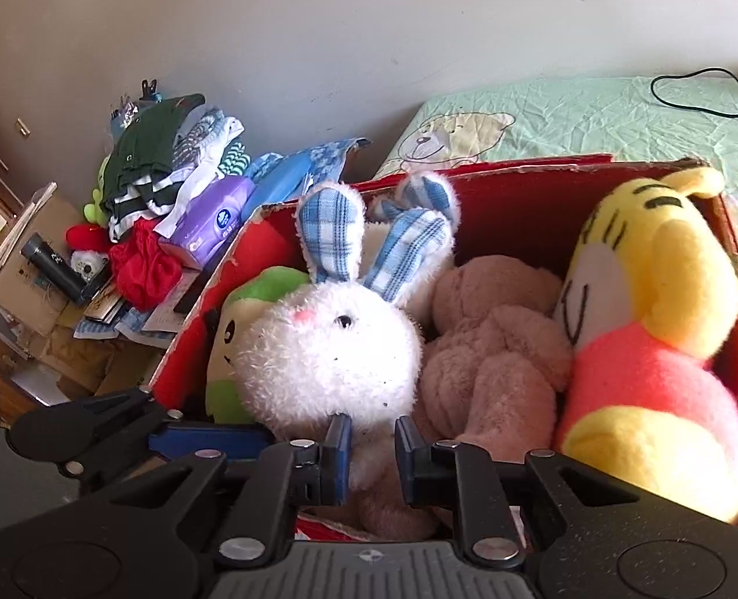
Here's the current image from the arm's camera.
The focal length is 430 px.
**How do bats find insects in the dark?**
Many bats use echolocation, listening for echoes of their own calls.

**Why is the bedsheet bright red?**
It's pale green, not red.

**what's the real distance the pink fuzzy plush at [487, 358] to the spot at [656, 335]
(Unit: inches)**
approx. 2.9 in

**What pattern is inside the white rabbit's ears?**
The ears have a blue and white plaid pattern.

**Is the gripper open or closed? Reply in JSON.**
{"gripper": "open"}

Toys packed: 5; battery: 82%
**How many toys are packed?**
5 toys

